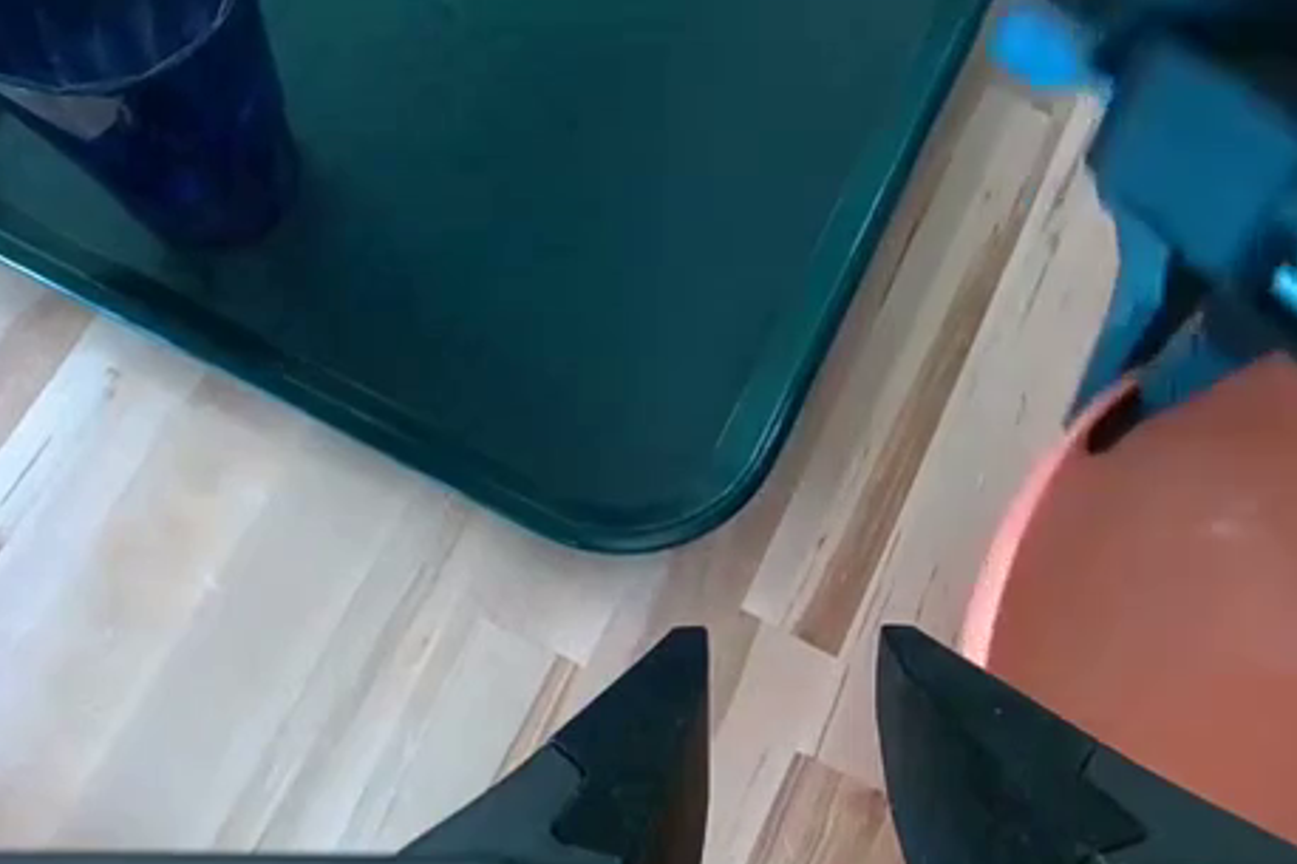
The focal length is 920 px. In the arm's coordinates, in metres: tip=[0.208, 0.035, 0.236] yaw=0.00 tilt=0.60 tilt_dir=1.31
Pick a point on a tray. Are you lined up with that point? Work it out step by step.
Tray: at (539, 293)
Where the gripper would land if lowered vertically: (635, 709)
Error right in the picture: about -0.043 m
Error up in the picture: about 0.165 m
Picture right, in the arm's axes = (cos(yaw), sin(yaw)) = (cos(0.00), sin(0.00)) = (1.000, 0.000)
Picture up, in the arm's axes = (-sin(yaw), cos(yaw)) = (0.000, 1.000)
Move = error right * picture right + error up * picture up = -0.043 * (1.000, 0.000) + 0.165 * (0.000, 1.000) = (-0.043, 0.165) m
New position = tip + move = (0.208, 0.035) + (-0.043, 0.165) = (0.165, 0.200) m
Length of the move = sqrt((-0.043)^2 + 0.165^2) = 0.171 m
Lined up (within 0.02 m)? 0.171 >= 0.02, so no
